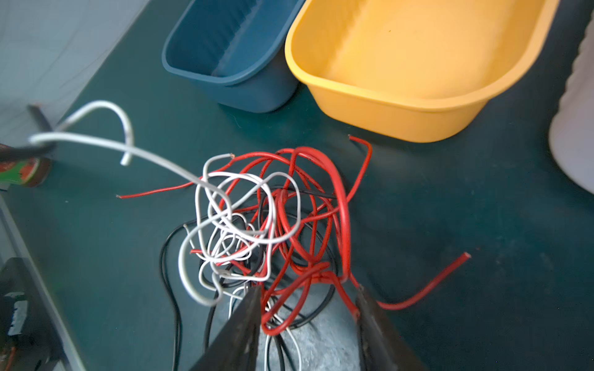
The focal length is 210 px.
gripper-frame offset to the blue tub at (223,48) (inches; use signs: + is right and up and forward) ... [-4.6, +4.3, +11.3]
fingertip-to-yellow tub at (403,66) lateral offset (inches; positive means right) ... +3.9
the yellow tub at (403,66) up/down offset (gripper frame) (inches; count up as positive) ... +3.4
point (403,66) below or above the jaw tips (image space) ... above
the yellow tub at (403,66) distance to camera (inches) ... 8.1
